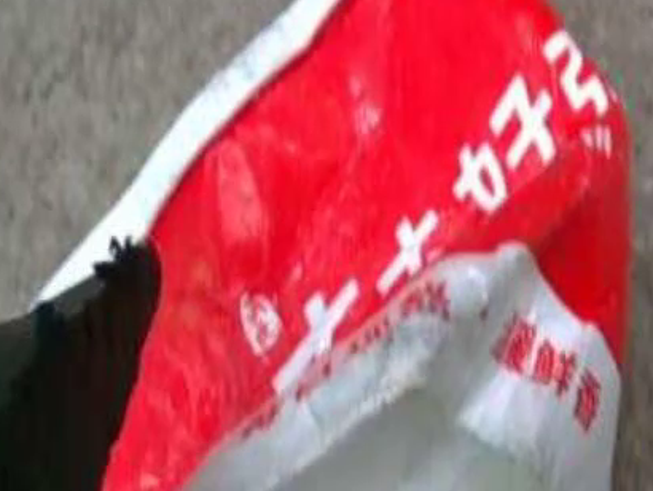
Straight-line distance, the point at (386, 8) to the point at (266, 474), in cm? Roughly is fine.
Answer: 7 cm
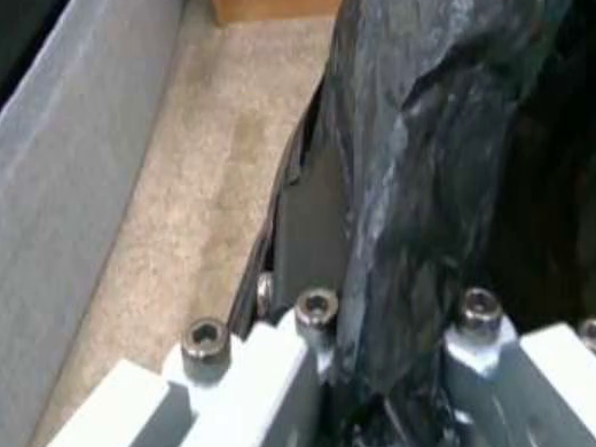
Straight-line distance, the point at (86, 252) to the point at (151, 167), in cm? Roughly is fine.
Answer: 16 cm
